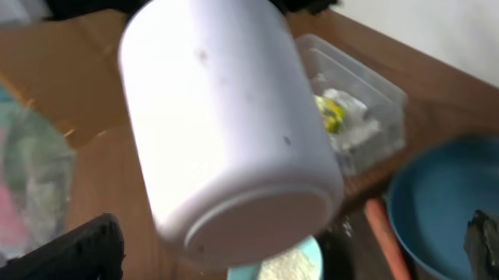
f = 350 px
### pointing at the small light blue cup at (241,277): required horizontal and vertical move
Left by 6.1 cm, down by 30.7 cm.

### What direction, left or right, puts the gripper in line with the dark blue plate at (486,173)?
Right.

### How far is it, along the gripper's heading, from the fingertips to the small light blue cup at (241,277)?
24.9 cm.

